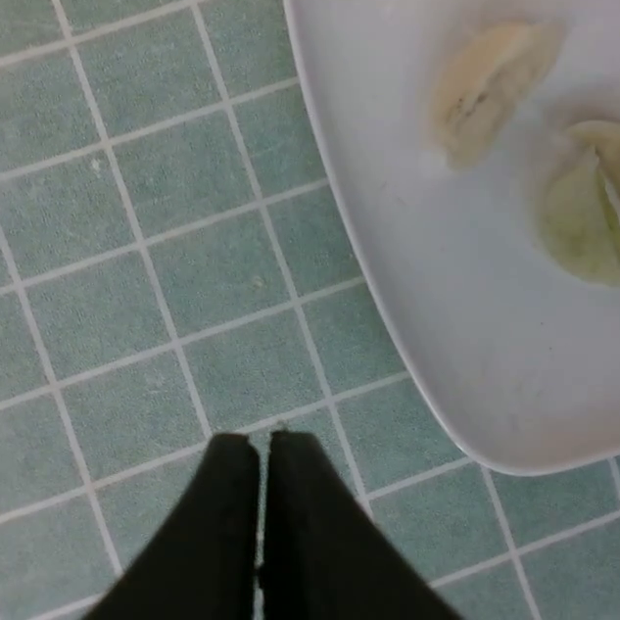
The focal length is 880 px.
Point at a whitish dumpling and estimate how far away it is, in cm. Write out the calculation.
Location: (501, 65)
Edge pixels: (441, 143), (531, 24)
Apparent size = sqrt((531 - 441)^2 + (143 - 24)^2) = 149 px
Actual size: about 5.2 cm
Distance from the camera = focal length * actual size / apparent size = 880 * 5.2 / 149 = 30.7 cm
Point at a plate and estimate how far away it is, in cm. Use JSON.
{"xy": [567, 368], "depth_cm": 33.4}
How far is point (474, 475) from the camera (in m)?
0.339
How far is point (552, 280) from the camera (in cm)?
33.4
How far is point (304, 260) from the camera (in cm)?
33.4
